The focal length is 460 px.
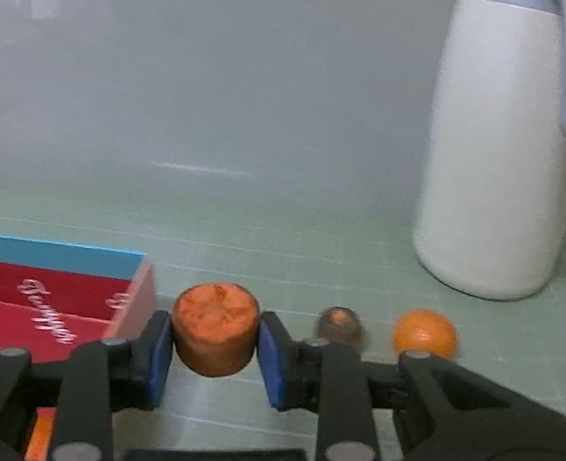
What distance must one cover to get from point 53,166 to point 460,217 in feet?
1.43

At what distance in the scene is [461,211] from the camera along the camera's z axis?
0.32 metres

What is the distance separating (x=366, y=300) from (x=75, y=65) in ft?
1.21

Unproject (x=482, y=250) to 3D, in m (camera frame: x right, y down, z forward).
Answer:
(0.147, 0.015, 0.318)

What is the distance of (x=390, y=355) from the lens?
0.935ft

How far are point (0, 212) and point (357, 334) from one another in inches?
14.75

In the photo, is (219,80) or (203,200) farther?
(203,200)

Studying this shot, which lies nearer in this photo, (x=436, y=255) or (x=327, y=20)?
(x=436, y=255)

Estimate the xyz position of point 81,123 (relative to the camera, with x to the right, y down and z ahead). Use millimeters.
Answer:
(-218, -117, 462)

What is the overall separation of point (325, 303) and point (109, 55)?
0.32 meters

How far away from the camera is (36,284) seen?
0.28 metres

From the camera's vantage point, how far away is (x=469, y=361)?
280 millimetres

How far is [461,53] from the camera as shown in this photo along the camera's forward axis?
0.952ft

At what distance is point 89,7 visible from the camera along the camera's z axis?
401 millimetres

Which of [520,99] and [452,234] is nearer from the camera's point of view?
[520,99]

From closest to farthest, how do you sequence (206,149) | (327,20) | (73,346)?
1. (73,346)
2. (327,20)
3. (206,149)

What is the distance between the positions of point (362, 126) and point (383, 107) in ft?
0.09

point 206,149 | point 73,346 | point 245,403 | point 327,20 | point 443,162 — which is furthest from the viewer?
point 206,149

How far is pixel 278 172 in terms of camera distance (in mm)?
455

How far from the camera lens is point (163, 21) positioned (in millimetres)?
402

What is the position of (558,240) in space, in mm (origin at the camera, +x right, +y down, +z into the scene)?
(220, 10, 320)

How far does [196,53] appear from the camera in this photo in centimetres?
41.3

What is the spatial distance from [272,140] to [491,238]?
0.749 ft
